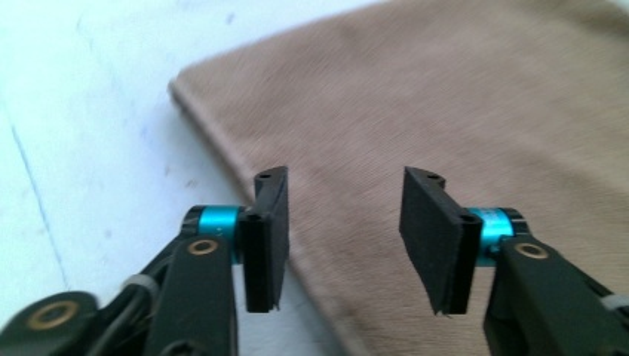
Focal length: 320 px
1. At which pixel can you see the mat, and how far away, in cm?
(393, 117), 19.1 centimeters
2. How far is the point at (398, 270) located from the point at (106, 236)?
12.9 centimeters
